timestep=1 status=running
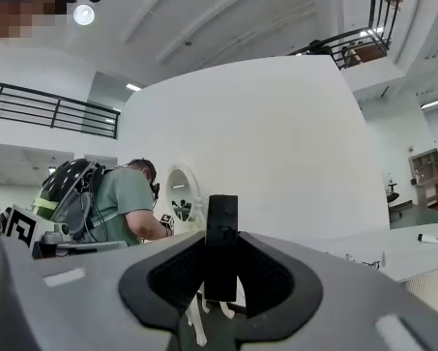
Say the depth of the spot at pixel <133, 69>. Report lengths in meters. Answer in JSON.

{"estimate_m": 3.77}

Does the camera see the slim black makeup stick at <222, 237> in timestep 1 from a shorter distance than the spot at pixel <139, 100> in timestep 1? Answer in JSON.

{"estimate": true}

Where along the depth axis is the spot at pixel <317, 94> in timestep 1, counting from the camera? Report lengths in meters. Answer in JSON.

{"estimate_m": 0.81}

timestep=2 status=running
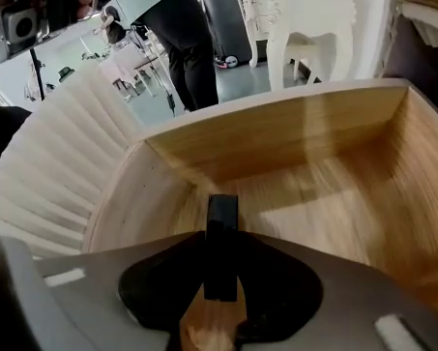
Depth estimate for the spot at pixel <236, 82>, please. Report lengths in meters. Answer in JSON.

{"estimate_m": 1.32}

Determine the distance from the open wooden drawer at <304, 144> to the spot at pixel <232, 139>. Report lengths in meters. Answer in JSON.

{"estimate_m": 0.07}

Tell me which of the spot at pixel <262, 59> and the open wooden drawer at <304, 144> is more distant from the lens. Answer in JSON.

{"estimate": "spot at pixel <262, 59>"}

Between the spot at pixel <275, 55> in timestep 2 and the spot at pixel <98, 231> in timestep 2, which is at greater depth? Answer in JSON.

{"estimate": "spot at pixel <275, 55> in timestep 2"}

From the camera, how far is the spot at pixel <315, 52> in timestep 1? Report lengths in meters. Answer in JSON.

{"estimate_m": 1.95}

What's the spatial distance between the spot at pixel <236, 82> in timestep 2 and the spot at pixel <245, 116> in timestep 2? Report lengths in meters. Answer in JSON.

{"estimate_m": 1.52}

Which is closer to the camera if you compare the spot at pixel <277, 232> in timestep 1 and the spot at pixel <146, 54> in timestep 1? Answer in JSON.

{"estimate": "spot at pixel <277, 232> in timestep 1"}

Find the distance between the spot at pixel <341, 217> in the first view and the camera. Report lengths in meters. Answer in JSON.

{"estimate_m": 0.74}

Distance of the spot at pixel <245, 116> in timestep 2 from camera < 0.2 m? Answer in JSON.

{"estimate": true}

